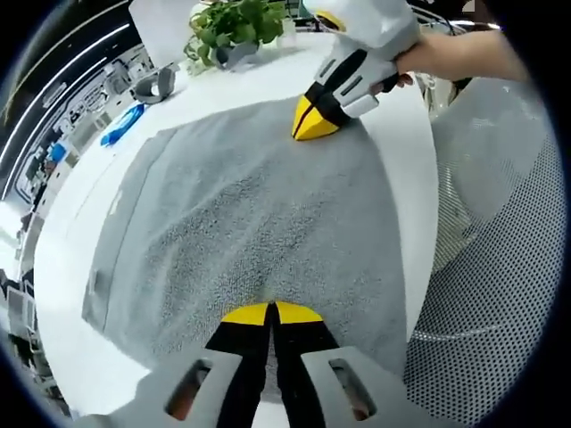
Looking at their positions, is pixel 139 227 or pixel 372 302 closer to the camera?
pixel 372 302

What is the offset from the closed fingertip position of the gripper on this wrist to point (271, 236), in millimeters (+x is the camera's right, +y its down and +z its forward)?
(-3, -36, 19)

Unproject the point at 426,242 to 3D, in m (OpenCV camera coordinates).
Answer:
(0.124, 0.022, 0.123)

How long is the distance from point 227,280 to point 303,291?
0.181 ft

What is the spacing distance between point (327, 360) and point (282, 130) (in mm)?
224

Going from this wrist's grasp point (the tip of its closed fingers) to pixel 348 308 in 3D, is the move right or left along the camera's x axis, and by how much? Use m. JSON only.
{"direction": "right", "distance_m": 0.049}

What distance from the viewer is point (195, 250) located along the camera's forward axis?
14.6 cm

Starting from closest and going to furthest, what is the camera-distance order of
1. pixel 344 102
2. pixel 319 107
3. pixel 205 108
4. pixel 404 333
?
pixel 404 333 → pixel 344 102 → pixel 319 107 → pixel 205 108

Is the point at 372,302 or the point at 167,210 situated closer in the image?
the point at 372,302

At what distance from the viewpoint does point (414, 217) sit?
13.6 cm

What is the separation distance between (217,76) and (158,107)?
0.198m

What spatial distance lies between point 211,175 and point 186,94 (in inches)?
15.87

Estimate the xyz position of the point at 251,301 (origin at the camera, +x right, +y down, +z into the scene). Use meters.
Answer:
(-0.019, 0.058, 0.121)

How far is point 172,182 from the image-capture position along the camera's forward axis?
19.5 centimetres

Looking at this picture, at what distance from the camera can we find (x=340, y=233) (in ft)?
0.458

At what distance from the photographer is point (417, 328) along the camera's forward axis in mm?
93

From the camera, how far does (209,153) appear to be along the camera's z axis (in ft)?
0.691

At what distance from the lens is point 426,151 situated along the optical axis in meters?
0.172

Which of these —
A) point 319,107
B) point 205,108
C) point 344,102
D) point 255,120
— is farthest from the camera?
point 205,108

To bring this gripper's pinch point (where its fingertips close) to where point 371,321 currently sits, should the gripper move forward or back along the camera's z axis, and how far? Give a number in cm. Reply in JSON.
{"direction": "back", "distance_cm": 2.1}

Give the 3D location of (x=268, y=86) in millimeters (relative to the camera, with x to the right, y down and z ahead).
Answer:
(-22, -252, 303)

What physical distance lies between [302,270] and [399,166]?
14.7 centimetres

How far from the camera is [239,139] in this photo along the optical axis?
0.705ft

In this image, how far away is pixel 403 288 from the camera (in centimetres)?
11.1

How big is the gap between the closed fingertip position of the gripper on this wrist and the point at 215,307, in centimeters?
4.6

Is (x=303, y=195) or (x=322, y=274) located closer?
(x=322, y=274)

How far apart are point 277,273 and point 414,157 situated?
7.67 inches
